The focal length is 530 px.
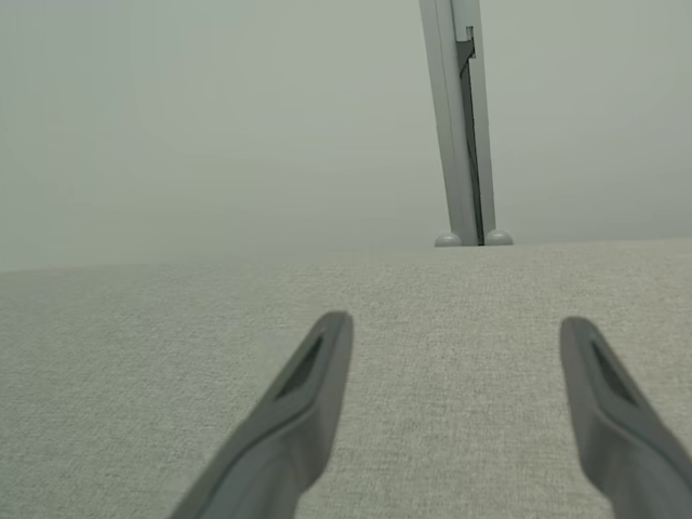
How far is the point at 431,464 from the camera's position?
8.90 inches

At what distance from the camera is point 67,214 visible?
95.9 cm

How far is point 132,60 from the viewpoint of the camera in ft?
2.57

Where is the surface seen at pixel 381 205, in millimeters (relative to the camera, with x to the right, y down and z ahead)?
(50, -75, 752)

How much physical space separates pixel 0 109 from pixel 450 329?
2.790ft

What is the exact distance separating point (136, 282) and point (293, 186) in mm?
330

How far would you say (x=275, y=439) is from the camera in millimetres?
79

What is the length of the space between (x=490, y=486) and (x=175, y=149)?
0.73 metres

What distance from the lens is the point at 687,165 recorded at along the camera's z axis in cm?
58.2

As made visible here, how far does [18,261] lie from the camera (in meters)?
1.05

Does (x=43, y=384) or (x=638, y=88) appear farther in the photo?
(x=638, y=88)

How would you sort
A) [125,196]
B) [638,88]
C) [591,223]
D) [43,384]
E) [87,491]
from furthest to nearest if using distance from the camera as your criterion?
1. [125,196]
2. [591,223]
3. [638,88]
4. [43,384]
5. [87,491]

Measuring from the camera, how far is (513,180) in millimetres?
672

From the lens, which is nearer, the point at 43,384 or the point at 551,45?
the point at 43,384

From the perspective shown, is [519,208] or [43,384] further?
[519,208]

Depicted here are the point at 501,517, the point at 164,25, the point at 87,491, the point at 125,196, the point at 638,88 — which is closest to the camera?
the point at 501,517

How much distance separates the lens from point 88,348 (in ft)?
1.30

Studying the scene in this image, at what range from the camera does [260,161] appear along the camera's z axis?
0.79m

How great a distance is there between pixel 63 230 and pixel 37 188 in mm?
74

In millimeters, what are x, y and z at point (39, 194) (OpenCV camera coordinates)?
(-475, -101, 957)

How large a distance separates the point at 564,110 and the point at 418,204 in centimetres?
22.6

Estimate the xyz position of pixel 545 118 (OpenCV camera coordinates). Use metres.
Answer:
(0.240, -0.174, 0.623)

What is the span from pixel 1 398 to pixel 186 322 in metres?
0.11
